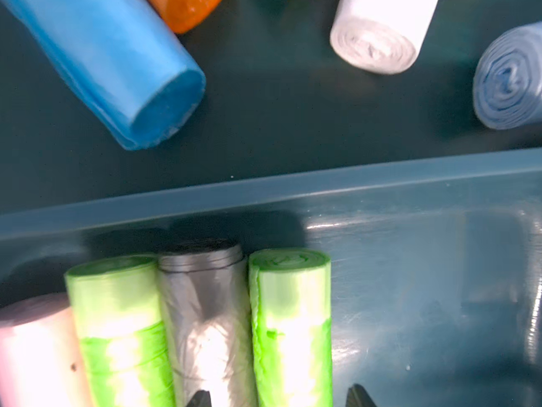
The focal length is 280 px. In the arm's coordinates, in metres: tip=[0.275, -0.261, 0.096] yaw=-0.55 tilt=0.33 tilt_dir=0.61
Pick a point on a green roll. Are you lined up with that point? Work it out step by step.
Green roll: at (290, 274)
Spot straight below the gripper: (265, 334)
Gap right in the image ≈ 0.012 m
Gap up in the image ≈ 0.027 m
Image right, in the arm's axes = (cos(yaw), sin(yaw)) = (cos(-0.55), sin(-0.55)) = (0.853, -0.523)
Image up, in the arm's axes = (-sin(yaw), cos(yaw)) = (0.523, 0.853)
Move = gap right × image right + gap up × image up = 0.012 × (0.853, -0.523) + 0.027 × (0.523, 0.853) = (0.024, 0.017) m
Target = tip + move = (0.275, -0.261) + (0.024, 0.017) = (0.299, -0.244) m
Distance to move = √(0.024² + 0.017²) = 0.029 m
Lined up (within 0.02 m)? 0.029 ≥ 0.02, so no
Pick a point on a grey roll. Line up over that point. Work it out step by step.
Grey roll: at (203, 269)
Spot straight below the gripper: (265, 334)
Gap right in the image ≈ -0.026 m
Gap up in the image ≈ 0.030 m
Image right, in the arm's axes = (cos(yaw), sin(yaw)) = (cos(-0.55), sin(-0.55)) = (0.853, -0.523)
Image up, in the arm's axes = (-sin(yaw), cos(yaw)) = (0.523, 0.853)
Move = gap right × image right + gap up × image up = -0.026 × (0.853, -0.523) + 0.030 × (0.523, 0.853) = (-0.006, 0.039) m
Target = tip + move = (0.275, -0.261) + (-0.006, 0.039) = (0.269, -0.222) m
Distance to move = √((-0.006)² + 0.039²) = 0.039 m
Already lined up (within 0.02 m)? 0.039 ≥ 0.02, so no
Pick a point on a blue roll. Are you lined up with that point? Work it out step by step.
Blue roll: at (114, 50)
Spot straight below the gripper: (265, 334)
Gap right in the image ≈ -0.056 m
Gap up in the image ≈ 0.111 m
Image right, in the arm's axes = (cos(yaw), sin(yaw)) = (cos(-0.55), sin(-0.55)) = (0.853, -0.523)
Image up, in the arm's axes = (-sin(yaw), cos(yaw)) = (0.523, 0.853)
Move = gap right × image right + gap up × image up = -0.056 × (0.853, -0.523) + 0.111 × (0.523, 0.853) = (0.010, 0.124) m
Target = tip + move = (0.275, -0.261) + (0.010, 0.124) = (0.285, -0.137) m
Distance to move = √(0.010² + 0.124²) = 0.124 m
Lined up (within 0.02 m)? 0.124 ≥ 0.02, so no
